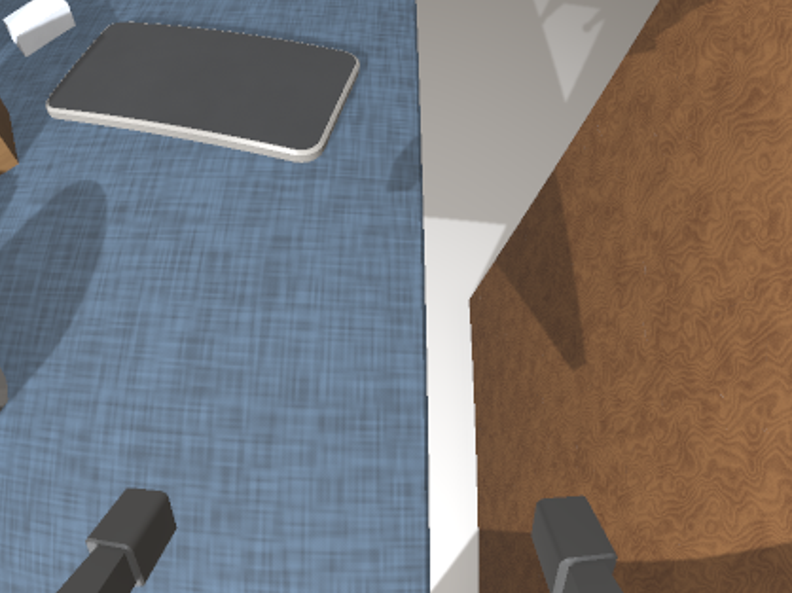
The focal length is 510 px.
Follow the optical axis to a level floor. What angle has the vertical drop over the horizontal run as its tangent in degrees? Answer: 65°.
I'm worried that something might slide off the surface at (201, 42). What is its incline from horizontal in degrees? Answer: 0°.
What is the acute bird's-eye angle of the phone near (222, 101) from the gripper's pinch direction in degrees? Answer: 13°.
